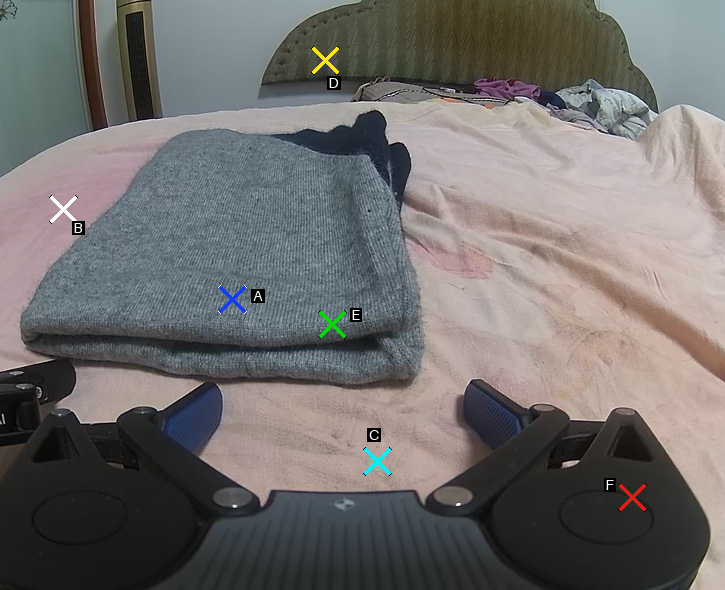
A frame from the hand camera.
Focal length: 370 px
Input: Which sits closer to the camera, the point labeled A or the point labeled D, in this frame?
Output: The point labeled A.
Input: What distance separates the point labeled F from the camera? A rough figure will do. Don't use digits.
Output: Five centimetres.
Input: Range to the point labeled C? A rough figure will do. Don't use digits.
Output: Thirteen centimetres.
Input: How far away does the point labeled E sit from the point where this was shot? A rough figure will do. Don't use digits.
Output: Fifteen centimetres.
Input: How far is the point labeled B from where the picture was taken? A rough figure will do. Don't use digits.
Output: Twenty-nine centimetres.
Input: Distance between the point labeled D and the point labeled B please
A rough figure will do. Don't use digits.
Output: One hundred twenty-four centimetres.
